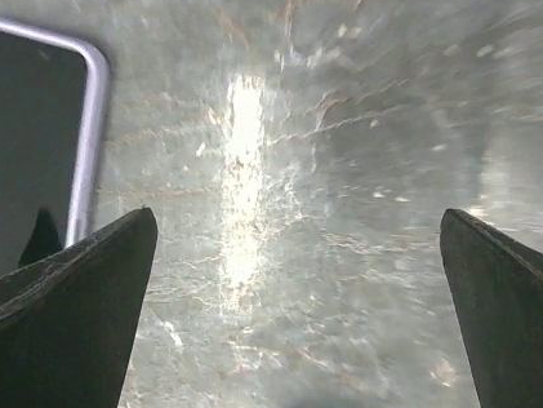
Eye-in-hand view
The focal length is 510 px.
What is the forward (approach-axis) distance from the jaw tips to the phone at (x=31, y=85)? 10.9 cm in the pointing direction.
How much left-right adjustment before the fingers are lined up with the phone at (x=31, y=85)? Looks like 13.4 cm to the left.
